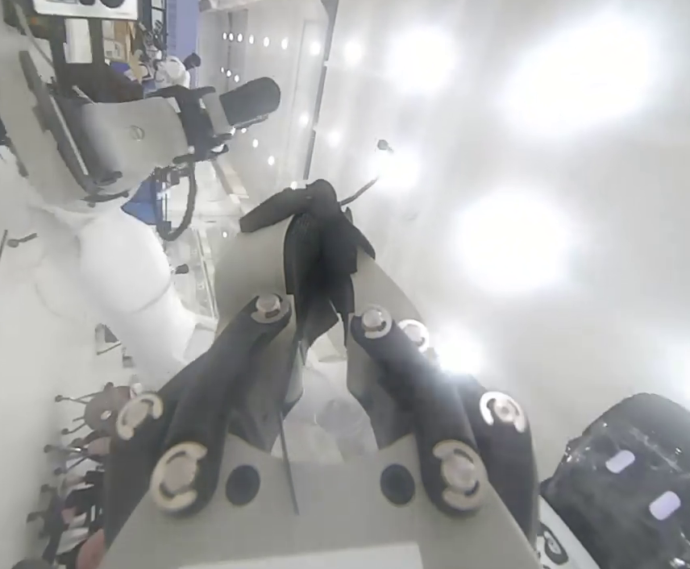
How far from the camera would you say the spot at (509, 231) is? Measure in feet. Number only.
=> 14
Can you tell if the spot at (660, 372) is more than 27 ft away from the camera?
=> no
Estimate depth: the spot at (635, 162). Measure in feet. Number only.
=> 11
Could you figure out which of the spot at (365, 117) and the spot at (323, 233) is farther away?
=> spot at (365, 117)
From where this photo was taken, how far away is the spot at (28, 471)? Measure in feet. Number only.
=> 9
